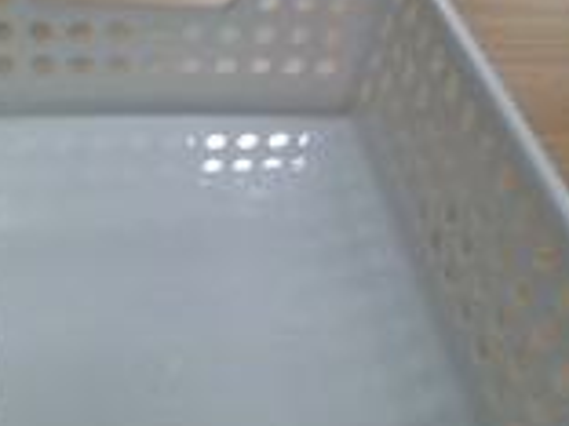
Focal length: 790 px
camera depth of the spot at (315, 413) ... 9.9in
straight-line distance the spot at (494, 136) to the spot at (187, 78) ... 5.6in
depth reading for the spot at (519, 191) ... 9.2in
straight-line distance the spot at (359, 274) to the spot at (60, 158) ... 4.9in
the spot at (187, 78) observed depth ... 13.1in
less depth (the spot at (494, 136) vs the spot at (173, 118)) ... the spot at (494, 136)
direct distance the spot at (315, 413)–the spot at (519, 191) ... 3.7in
